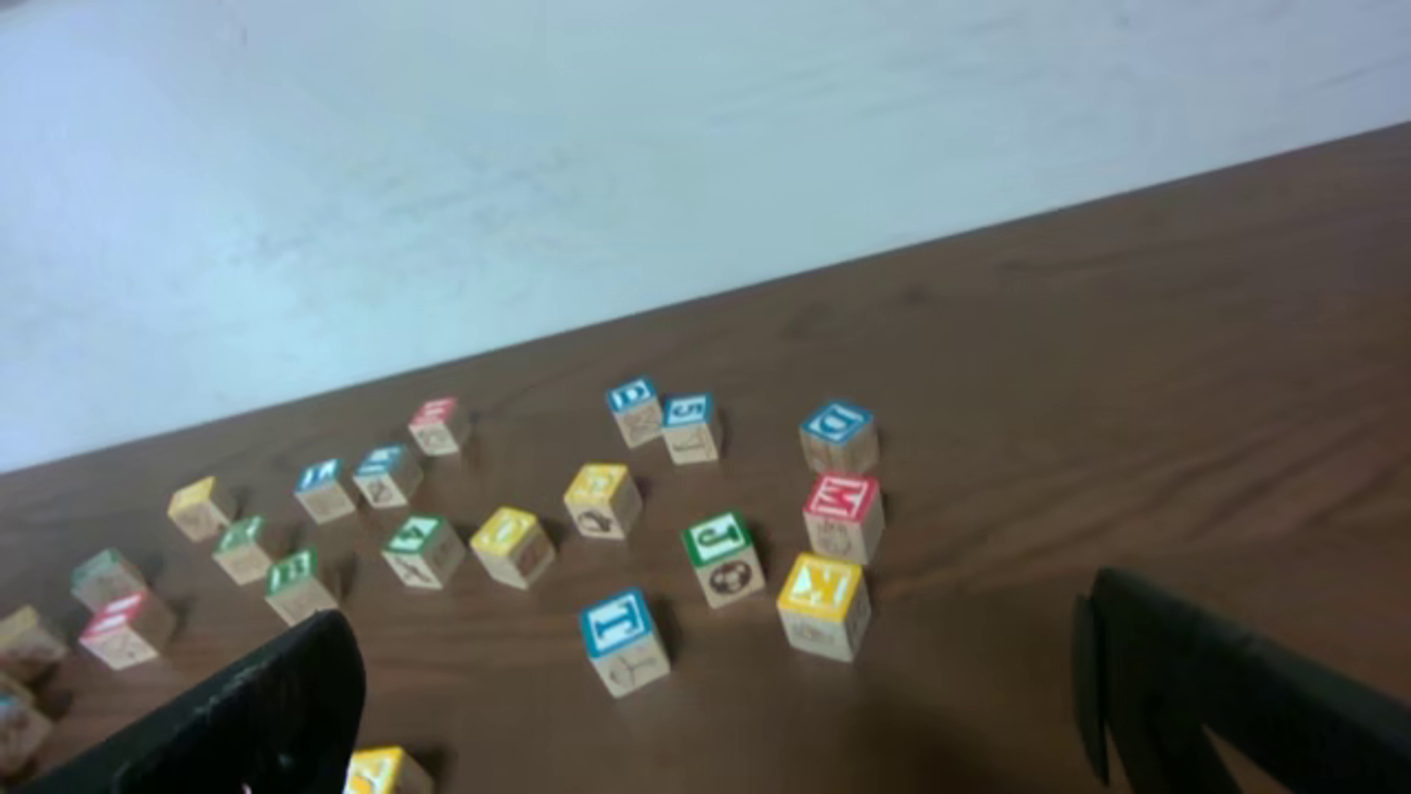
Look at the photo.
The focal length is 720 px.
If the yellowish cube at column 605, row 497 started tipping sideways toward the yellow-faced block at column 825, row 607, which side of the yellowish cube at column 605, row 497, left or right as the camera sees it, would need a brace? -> Right.
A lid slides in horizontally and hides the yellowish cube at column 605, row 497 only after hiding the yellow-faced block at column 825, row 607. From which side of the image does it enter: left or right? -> Right.
